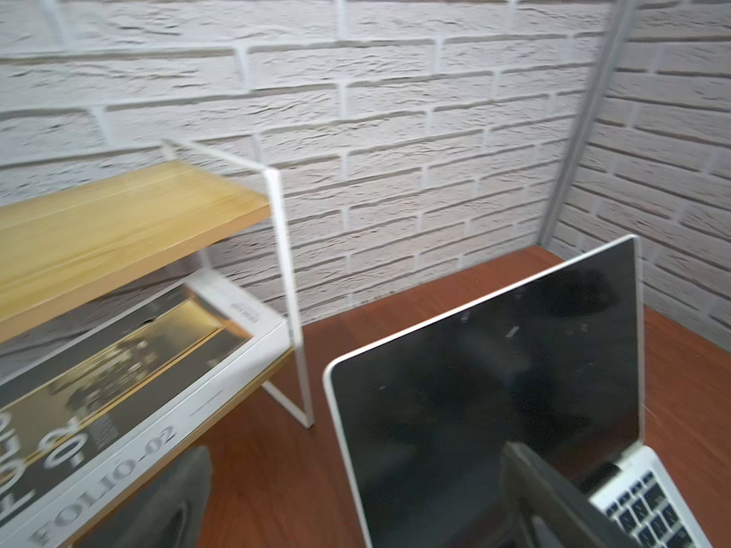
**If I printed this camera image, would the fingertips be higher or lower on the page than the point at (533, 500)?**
higher

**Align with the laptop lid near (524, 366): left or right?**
right

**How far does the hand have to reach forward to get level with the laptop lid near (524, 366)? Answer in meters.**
0.120 m

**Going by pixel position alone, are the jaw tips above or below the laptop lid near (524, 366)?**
below

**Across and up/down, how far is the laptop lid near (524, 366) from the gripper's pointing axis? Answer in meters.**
right: 0.128 m and down: 0.072 m

